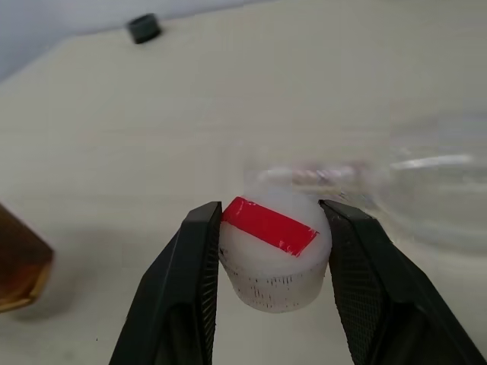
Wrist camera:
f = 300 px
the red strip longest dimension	26 millimetres
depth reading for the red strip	84 millimetres
